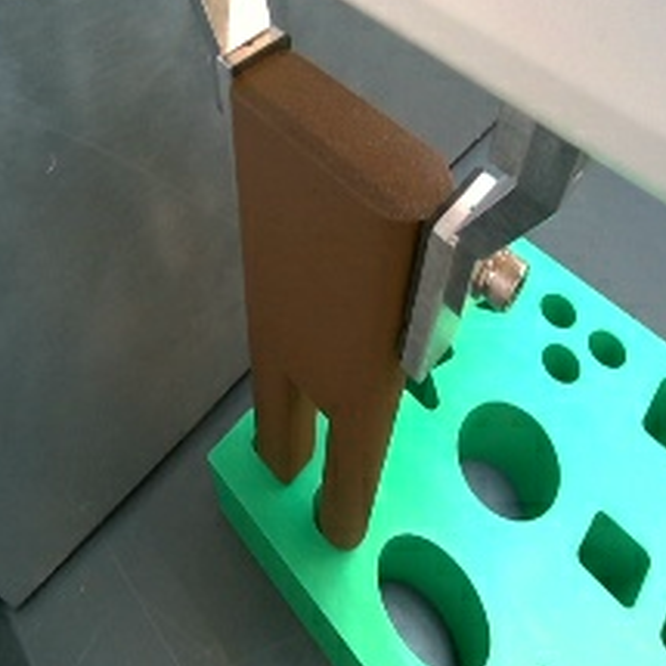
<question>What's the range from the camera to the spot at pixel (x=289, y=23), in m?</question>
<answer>Estimated at 0.338 meters.</answer>
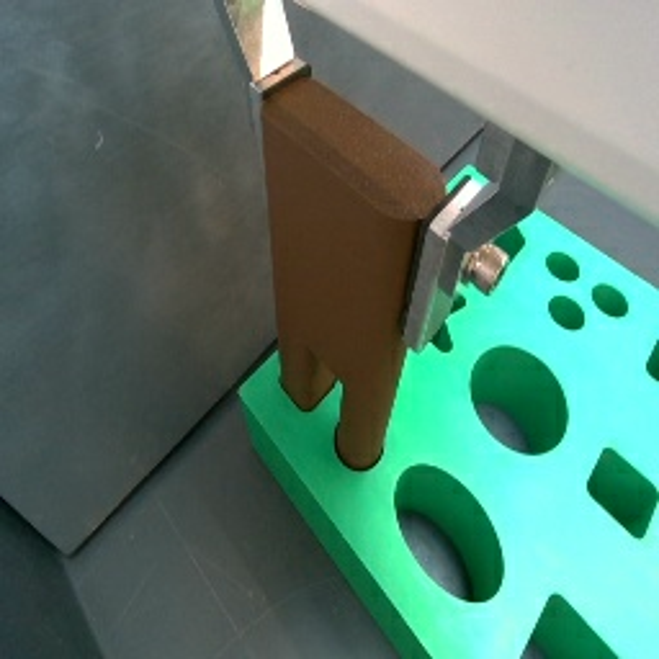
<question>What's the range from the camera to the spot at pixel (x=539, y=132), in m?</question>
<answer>Estimated at 0.067 meters.</answer>
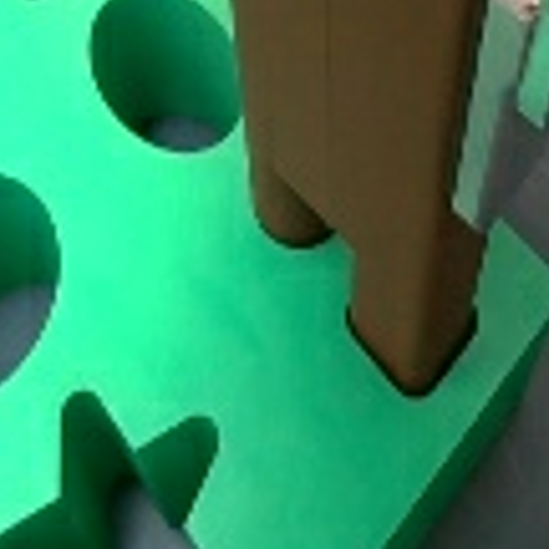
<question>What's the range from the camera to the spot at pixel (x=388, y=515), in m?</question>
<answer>Estimated at 0.190 meters.</answer>
